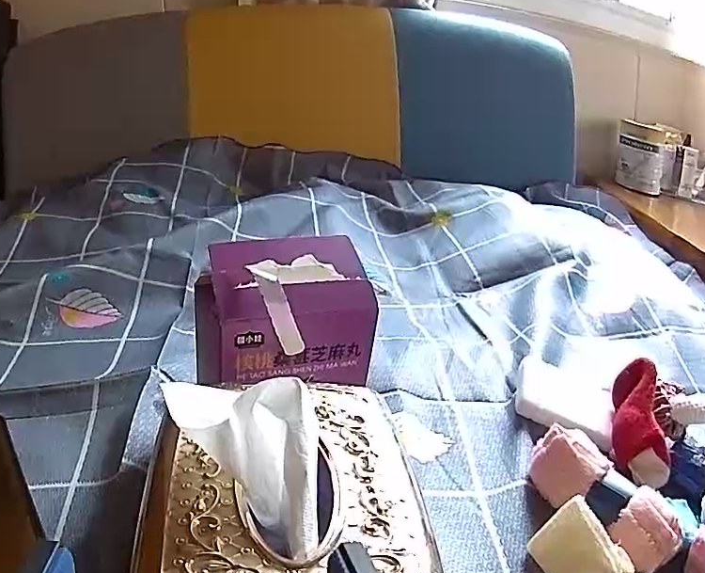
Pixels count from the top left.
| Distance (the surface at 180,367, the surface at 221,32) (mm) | 759 |
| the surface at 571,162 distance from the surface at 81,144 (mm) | 953 |
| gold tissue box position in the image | 288,551 |
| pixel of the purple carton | 288,307 |
